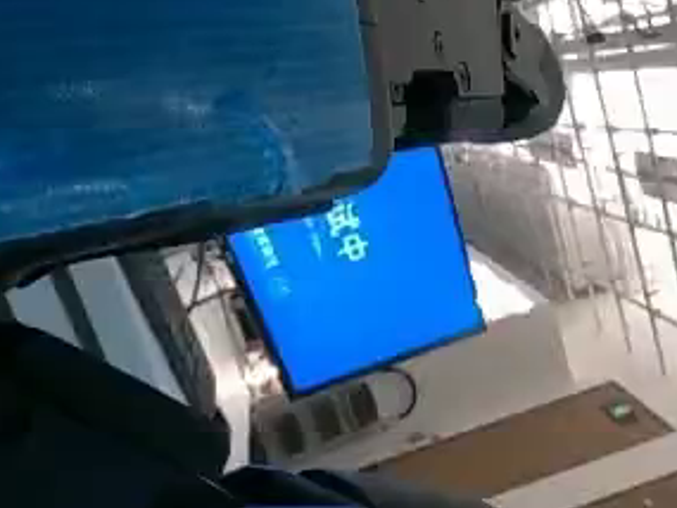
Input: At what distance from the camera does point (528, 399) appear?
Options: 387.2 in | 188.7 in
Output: 188.7 in
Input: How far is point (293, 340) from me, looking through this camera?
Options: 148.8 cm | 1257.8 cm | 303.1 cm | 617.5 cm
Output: 148.8 cm
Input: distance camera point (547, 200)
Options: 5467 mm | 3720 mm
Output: 5467 mm
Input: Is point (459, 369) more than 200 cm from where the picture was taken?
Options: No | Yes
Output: Yes
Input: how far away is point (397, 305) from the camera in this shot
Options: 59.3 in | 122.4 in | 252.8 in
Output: 59.3 in
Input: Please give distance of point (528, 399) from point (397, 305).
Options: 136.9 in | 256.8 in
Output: 136.9 in
